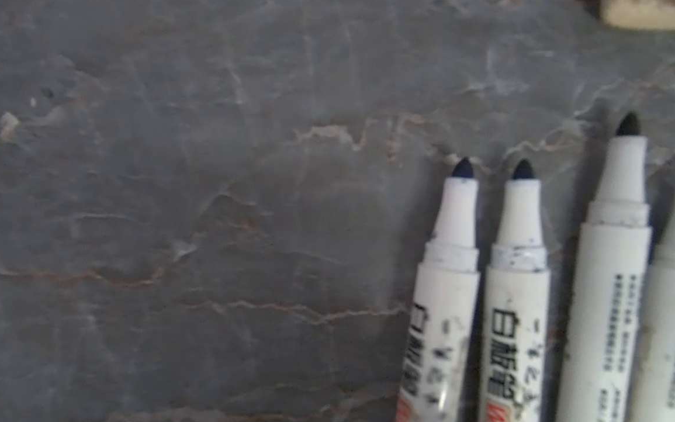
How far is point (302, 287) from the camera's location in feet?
0.310

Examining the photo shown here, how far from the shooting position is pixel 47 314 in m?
0.086

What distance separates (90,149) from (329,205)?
0.178 feet

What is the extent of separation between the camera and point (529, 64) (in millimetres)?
100

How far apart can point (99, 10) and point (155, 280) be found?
5.5cm

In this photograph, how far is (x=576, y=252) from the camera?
105 mm

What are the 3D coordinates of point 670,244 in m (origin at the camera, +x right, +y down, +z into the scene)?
(0.082, 0.008, 0.101)

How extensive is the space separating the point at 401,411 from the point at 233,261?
0.177 feet

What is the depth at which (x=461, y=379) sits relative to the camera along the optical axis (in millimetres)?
94

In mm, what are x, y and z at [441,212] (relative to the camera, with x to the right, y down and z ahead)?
(24, 1, 96)

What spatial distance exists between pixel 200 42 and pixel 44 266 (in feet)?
0.192

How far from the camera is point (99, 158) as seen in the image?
8.7 centimetres

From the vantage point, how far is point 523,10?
0.099 m

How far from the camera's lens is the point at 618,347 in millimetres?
94

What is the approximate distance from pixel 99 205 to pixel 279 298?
0.045 metres

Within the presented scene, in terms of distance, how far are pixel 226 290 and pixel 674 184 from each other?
0.384 ft

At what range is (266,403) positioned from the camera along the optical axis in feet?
0.309

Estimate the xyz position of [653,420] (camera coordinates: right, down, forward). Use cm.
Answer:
(7.9, 4.9, 9.7)
